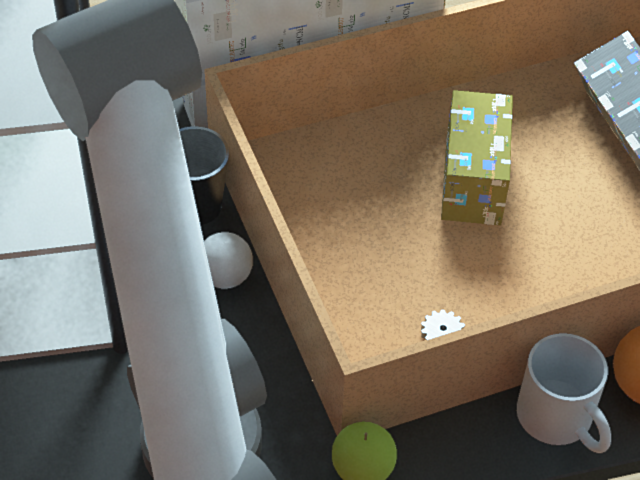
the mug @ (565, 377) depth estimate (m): 1.4
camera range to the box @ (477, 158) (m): 1.5
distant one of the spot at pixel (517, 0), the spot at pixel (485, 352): spot at pixel (517, 0)
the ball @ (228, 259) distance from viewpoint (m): 1.4
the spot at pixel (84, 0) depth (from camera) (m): 1.4
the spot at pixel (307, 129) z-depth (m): 1.6
